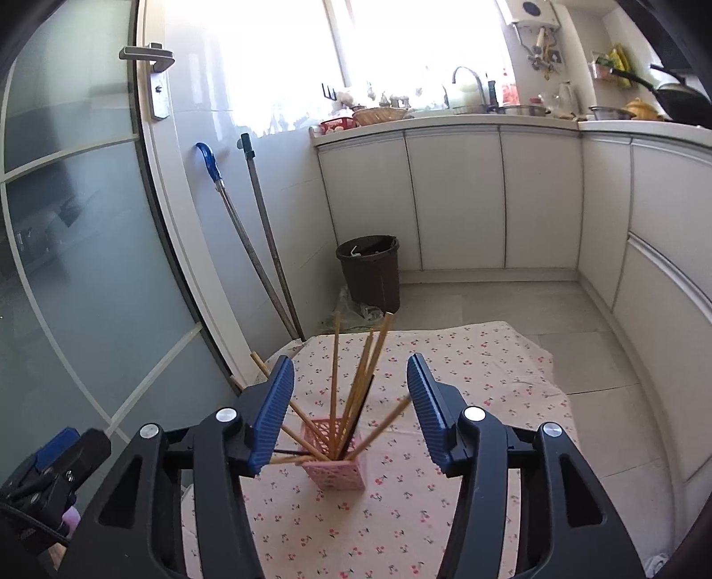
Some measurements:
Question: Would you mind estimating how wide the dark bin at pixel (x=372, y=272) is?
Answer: 0.225 m

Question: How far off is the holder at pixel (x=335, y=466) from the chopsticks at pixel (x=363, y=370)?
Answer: 0.123 m

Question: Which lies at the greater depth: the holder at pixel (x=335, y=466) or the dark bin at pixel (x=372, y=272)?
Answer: the dark bin

